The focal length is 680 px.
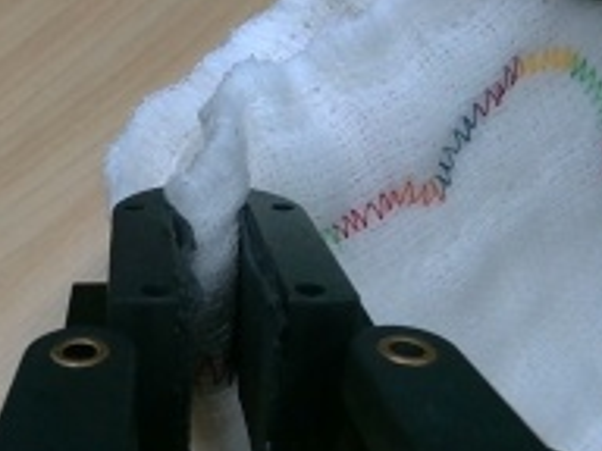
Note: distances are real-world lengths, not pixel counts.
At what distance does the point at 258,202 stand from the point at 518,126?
0.159 feet

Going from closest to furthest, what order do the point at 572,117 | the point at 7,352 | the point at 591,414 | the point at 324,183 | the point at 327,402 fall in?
the point at 327,402
the point at 324,183
the point at 572,117
the point at 591,414
the point at 7,352

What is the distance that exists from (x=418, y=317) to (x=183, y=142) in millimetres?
46

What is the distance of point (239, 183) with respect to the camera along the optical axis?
9.5cm

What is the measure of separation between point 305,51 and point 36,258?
0.127 meters

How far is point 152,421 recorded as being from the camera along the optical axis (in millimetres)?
77

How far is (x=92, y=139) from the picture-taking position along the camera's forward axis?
8.92 inches

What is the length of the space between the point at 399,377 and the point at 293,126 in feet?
0.146

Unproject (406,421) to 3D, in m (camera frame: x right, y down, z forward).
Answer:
(0.009, 0.018, 0.063)

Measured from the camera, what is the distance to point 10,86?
9.43 inches

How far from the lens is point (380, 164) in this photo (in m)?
0.106

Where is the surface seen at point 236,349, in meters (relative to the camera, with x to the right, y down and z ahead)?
(-0.009, 0.018, 0.096)

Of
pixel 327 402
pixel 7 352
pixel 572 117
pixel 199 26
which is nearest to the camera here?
pixel 327 402

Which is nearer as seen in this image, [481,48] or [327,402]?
[327,402]

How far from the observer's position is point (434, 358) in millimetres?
74

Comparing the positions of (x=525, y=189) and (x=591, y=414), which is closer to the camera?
(x=525, y=189)

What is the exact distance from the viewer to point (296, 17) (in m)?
0.115

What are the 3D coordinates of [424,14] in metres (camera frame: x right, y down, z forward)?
(0.018, -0.032, 0.111)

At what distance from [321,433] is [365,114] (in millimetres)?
48

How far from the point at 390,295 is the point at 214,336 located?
0.029m

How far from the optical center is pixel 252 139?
0.099 meters

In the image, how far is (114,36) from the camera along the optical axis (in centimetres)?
25.5

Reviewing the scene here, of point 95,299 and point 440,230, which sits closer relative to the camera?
point 95,299
